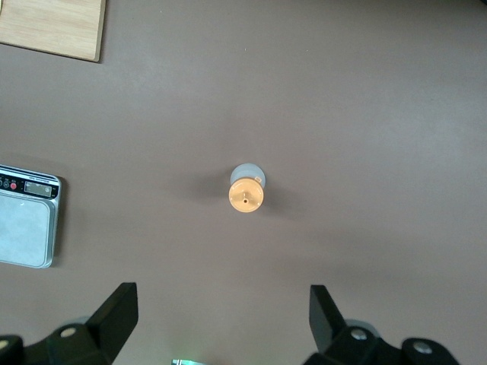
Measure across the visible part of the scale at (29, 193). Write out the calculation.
Real size ≈ 19.9 cm
Opposite edges: (30, 171), (30, 267)
Apparent size = 267 - 171 = 96 px
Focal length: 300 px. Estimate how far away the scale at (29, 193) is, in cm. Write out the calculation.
Distance = focal length · real size / apparent size = 300 · 19.9 / 96 = 62.2 cm
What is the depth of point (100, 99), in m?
0.58
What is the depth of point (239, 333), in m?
0.66
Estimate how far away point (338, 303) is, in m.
0.64
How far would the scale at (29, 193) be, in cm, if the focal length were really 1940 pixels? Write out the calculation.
Distance = focal length · real size / apparent size = 1940 · 19.9 / 96 = 402.1 cm
